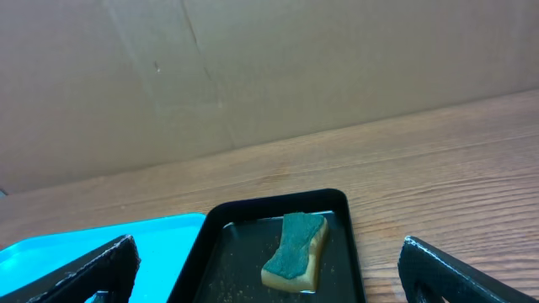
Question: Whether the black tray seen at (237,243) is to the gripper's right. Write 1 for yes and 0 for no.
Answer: 0

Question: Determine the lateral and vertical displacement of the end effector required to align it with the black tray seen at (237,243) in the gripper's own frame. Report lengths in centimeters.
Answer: Left: 4.1cm; down: 18.9cm

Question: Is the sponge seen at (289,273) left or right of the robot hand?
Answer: Right

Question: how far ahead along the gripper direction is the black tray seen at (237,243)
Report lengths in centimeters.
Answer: 20.3cm

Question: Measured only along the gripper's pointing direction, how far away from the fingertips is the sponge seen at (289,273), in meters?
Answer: 0.123m

